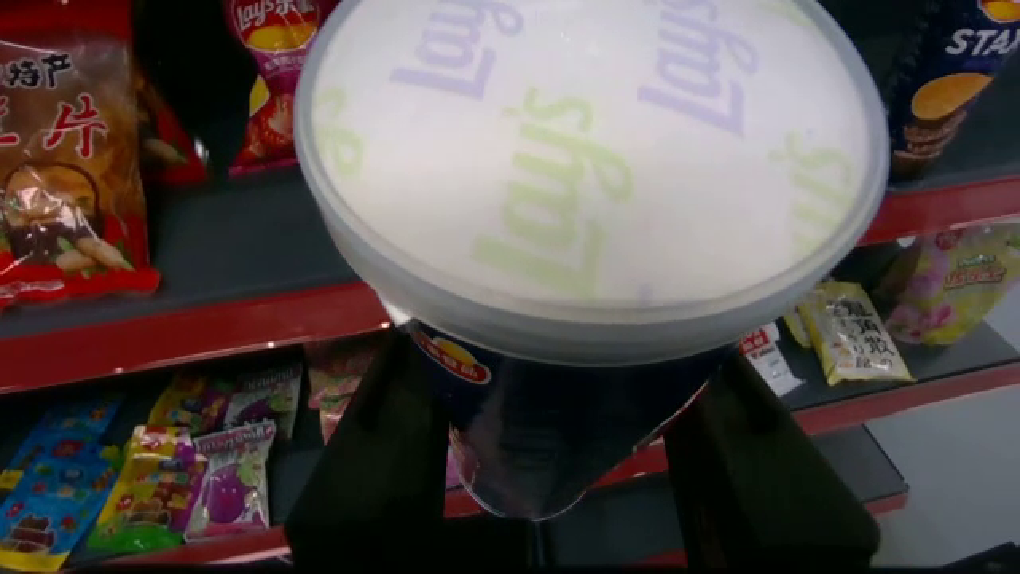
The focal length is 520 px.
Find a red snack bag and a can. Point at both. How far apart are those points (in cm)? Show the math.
Red snack bag: at (72, 209), depth ≈ 36.8 cm
Can: at (961, 42), depth ≈ 37.6 cm
Gap in the image plane ≈ 65.4 cm
Depth gap = 37.6 - 36.8 = 0.8 cm
Total distance = sqrt(gap in the image plane^2 + depth gap^2) = sqrt(65.4^2 + 0.8^2) = 65.4 cm
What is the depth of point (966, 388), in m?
0.838
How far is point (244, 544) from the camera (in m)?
0.653
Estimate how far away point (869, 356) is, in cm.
81.2
